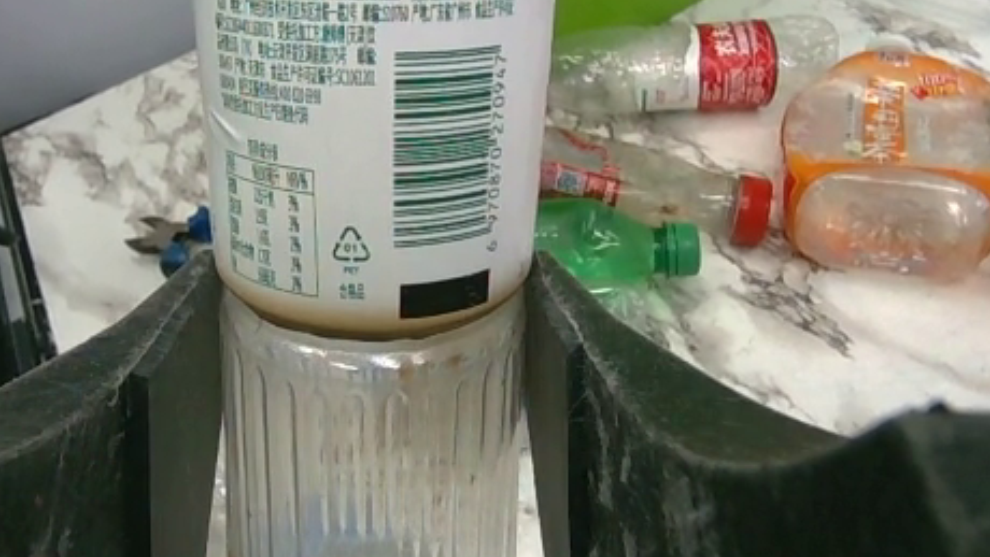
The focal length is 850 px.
Q1. Quick one: is the green bottle at (607, 250) leftward of the tool tip?
A1. no

Q2. How far from the camera would you say the green bottle at (607, 250) is?
A2. 17.8 in

